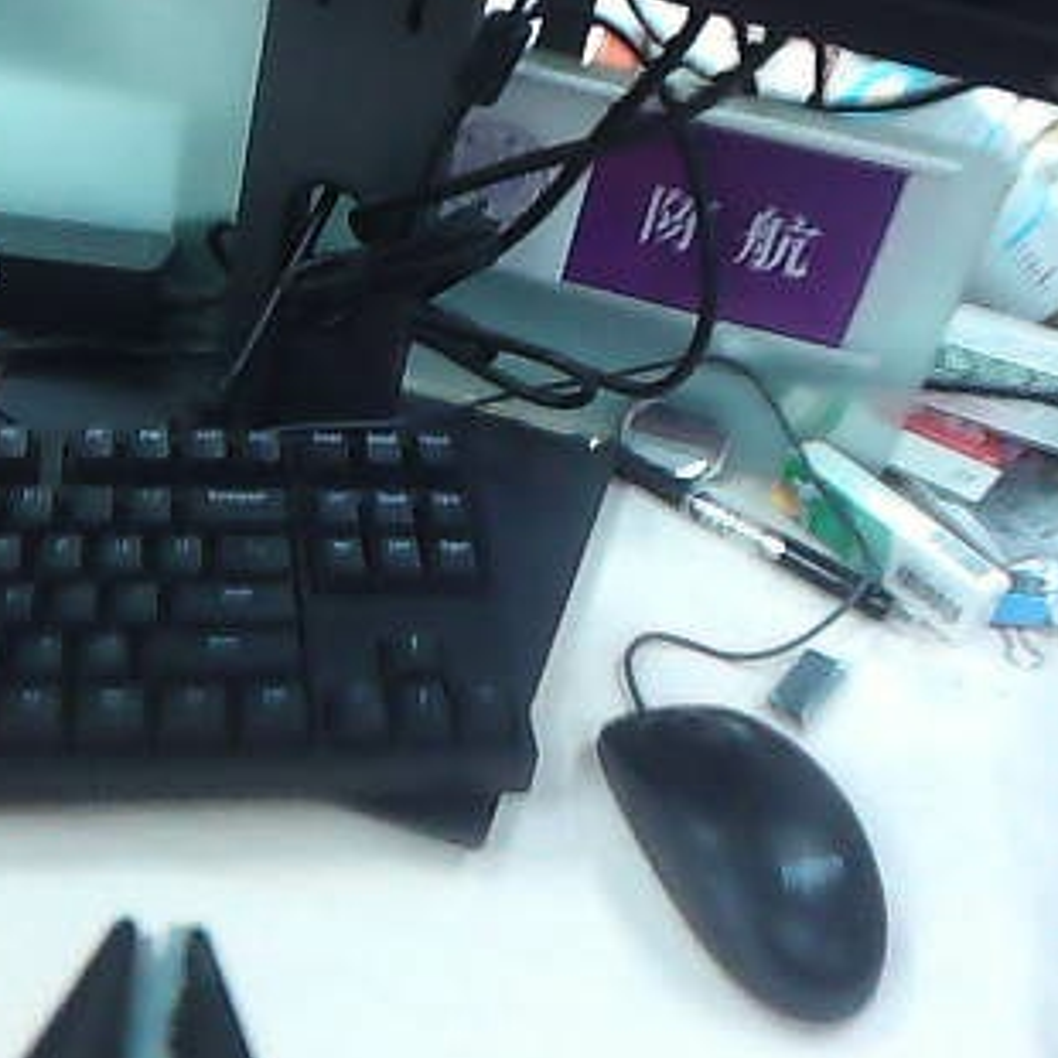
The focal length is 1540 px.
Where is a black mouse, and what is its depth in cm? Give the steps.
Location: (752, 841)
Edge pixels: (675, 708), (855, 1009)
Size in the image = sqrt((855 - 675)^2 + (1009 - 708)^2) = 351 px
Physical size ≈ 10.1 cm
Distance = focal length * physical size / size in the image = 1540 * 10.1 / 351 = 44.3 cm
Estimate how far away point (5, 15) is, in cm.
63.4
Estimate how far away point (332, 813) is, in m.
0.487
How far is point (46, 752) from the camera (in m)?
0.452
